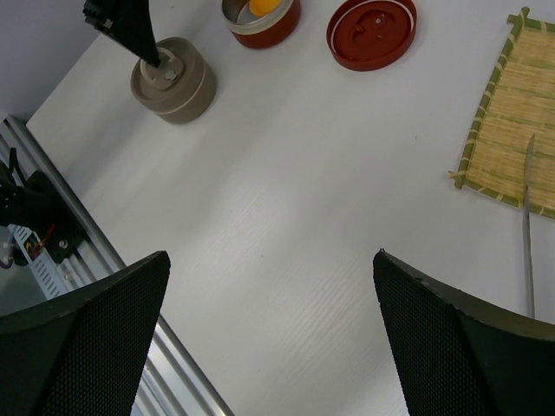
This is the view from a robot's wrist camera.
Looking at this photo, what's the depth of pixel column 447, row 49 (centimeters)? 41.8
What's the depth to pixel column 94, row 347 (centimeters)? 8.8
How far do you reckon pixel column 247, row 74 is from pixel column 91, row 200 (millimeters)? 335
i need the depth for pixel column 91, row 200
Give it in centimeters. 57.2
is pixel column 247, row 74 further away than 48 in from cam no
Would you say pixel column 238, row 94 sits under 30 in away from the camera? yes
